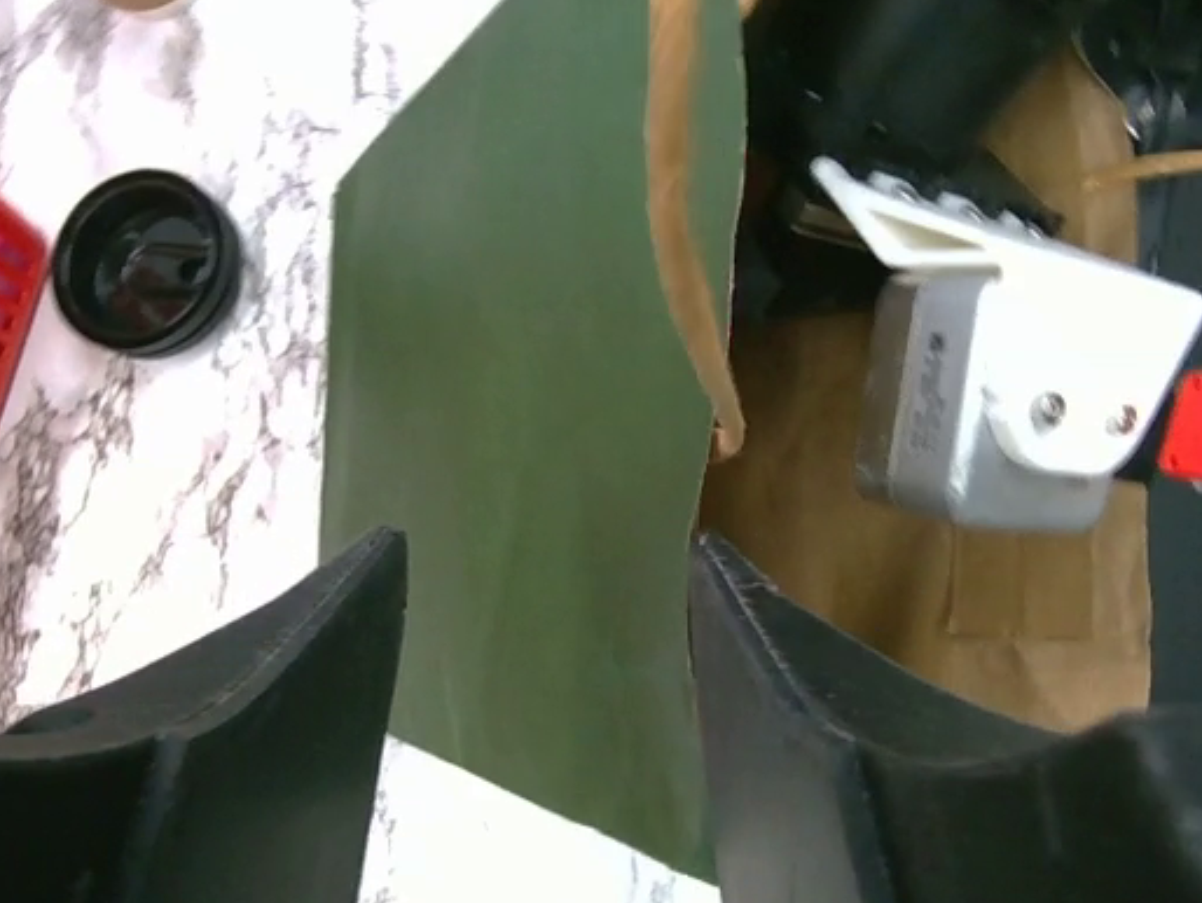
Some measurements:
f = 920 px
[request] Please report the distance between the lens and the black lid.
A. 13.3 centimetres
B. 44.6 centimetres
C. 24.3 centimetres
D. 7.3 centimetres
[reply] B
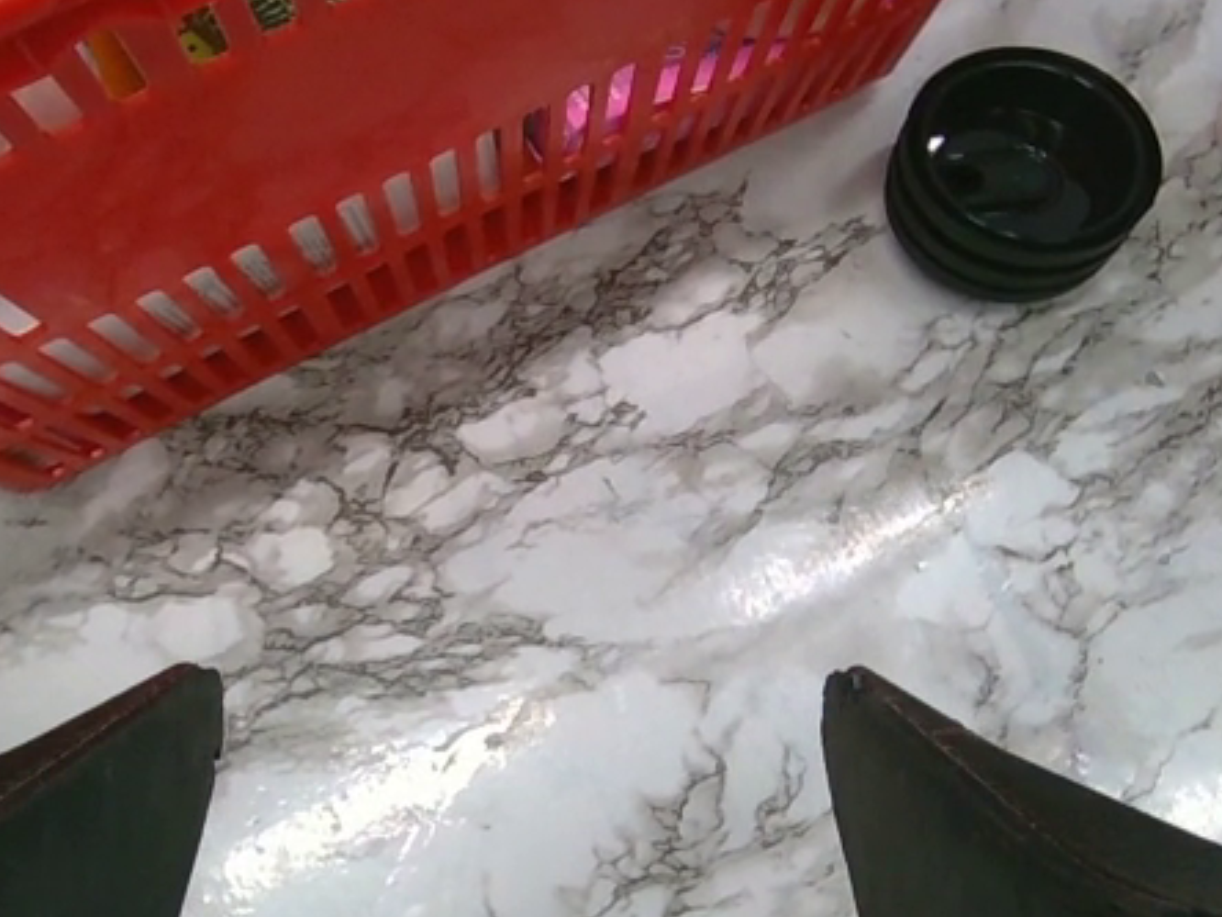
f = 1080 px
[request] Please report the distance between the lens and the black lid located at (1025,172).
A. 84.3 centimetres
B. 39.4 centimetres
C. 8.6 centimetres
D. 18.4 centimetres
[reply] B
